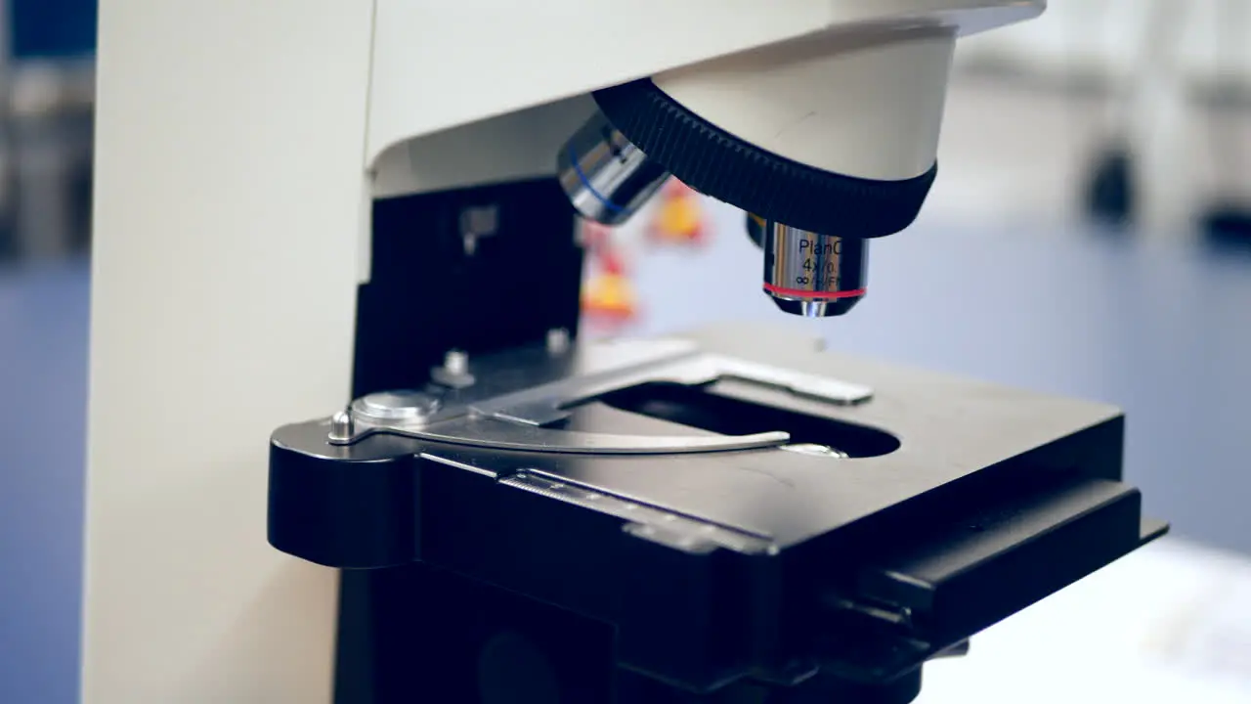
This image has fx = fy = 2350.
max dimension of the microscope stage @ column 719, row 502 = 19.9 centimetres
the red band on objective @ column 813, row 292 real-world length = 2.3 centimetres
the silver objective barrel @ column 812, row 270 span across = 2.0 centimetres
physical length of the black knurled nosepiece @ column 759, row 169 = 7.5 centimetres
